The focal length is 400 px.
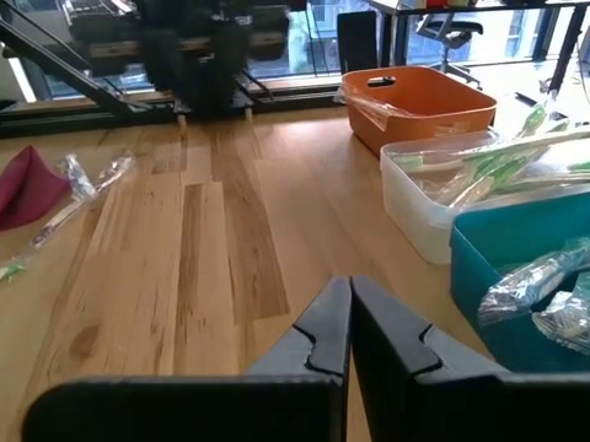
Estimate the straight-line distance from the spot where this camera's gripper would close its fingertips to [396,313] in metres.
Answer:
0.030

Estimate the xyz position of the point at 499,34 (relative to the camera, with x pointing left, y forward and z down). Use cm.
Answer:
(-184.2, 345.9, -167.8)

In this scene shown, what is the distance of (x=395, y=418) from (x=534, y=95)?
12.124 ft

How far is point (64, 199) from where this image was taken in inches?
17.98

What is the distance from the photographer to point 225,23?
353mm

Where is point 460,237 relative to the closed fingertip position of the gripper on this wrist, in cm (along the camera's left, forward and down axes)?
(-10.3, 17.2, -0.6)

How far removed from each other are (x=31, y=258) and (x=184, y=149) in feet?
0.831

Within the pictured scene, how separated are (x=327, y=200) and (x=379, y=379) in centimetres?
37.3

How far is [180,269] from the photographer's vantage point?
35.8 centimetres

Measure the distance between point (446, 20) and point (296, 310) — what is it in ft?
11.144

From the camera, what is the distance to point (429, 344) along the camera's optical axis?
0.216 feet

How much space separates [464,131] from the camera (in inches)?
17.32

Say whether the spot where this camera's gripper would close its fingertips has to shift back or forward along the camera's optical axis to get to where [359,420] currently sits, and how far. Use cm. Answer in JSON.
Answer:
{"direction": "forward", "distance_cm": 12.6}

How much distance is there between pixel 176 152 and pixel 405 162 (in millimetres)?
319

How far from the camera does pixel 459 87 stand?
519 millimetres

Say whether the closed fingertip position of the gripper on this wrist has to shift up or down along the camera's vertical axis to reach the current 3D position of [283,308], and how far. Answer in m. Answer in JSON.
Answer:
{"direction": "down", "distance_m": 0.050}

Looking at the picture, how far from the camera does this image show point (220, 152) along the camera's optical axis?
1.829 ft

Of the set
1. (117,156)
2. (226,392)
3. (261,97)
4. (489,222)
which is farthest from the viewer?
(261,97)

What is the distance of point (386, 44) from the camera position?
9.080ft

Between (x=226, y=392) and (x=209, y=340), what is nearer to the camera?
(x=226, y=392)

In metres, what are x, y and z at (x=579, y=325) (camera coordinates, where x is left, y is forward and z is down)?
(-0.144, 0.192, 0.053)

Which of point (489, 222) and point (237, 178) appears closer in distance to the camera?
point (489, 222)

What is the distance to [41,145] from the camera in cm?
60.0

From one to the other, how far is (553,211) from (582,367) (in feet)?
0.493

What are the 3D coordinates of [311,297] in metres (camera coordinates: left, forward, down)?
(-0.014, 0.321, 0.062)

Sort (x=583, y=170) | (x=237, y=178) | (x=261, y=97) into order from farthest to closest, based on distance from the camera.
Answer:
(x=261, y=97) → (x=237, y=178) → (x=583, y=170)

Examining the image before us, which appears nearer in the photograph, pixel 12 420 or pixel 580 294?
pixel 580 294
